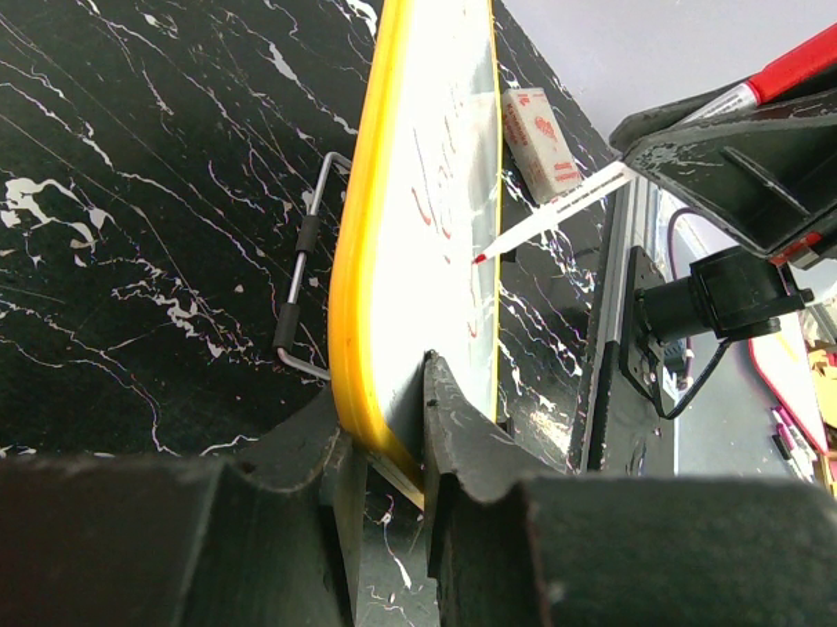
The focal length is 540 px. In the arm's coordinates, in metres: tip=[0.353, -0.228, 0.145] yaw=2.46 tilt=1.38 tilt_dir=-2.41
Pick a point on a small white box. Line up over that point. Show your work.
Small white box: pixel (543, 158)
Going straight down, the gripper lands at: (200, 444)
Gap right in the picture ≈ 0.276 m
Gap up in the picture ≈ 0.304 m
Picture right, in the arm's axes = (cos(yaw), sin(yaw)) = (cos(2.46), sin(2.46)) = (-0.777, 0.630)
Picture up, in the arm's axes = (-sin(yaw), cos(yaw)) = (-0.630, -0.777)
Move = gap right * picture right + gap up * picture up = 0.276 * (-0.777, 0.630) + 0.304 * (-0.630, -0.777) = (-0.406, -0.062) m
New position = tip + move = (0.353, -0.228) + (-0.406, -0.062) = (-0.053, -0.290) m
Distance to move = sqrt((-0.406)^2 + (-0.062)^2) = 0.411 m
Lined up to begin with (within 0.02 m)? 0.411 >= 0.02, so no
